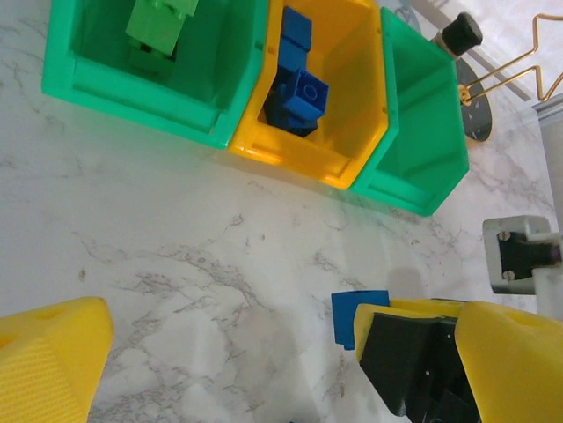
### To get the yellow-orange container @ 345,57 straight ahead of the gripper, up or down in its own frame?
up

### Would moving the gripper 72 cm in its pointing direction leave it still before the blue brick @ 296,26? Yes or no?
no

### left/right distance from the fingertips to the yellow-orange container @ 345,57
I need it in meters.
0.060 m to the right

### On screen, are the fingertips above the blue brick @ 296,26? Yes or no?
no

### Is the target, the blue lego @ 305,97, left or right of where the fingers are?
right

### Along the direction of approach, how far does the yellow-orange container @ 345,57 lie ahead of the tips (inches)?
12.4 in

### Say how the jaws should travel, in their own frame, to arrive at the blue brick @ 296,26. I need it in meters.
0.009 m to the right; 0.064 m up; 0.301 m forward

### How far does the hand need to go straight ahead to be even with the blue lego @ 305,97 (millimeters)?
221 mm

